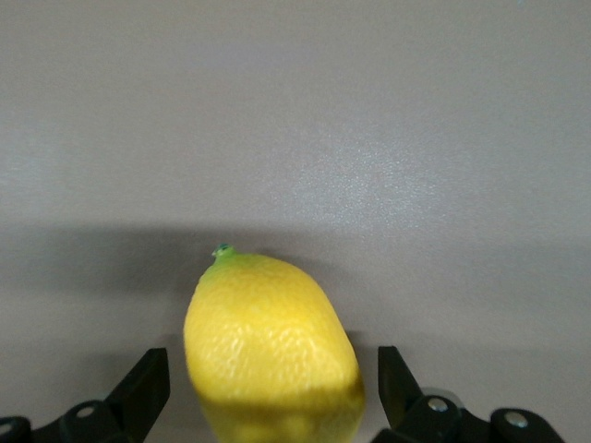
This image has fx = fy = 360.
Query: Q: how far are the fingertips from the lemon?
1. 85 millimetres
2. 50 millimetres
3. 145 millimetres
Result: 2
